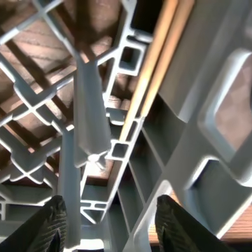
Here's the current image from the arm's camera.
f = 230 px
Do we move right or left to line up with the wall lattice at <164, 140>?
right
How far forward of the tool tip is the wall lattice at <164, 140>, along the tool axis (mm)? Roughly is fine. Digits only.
58
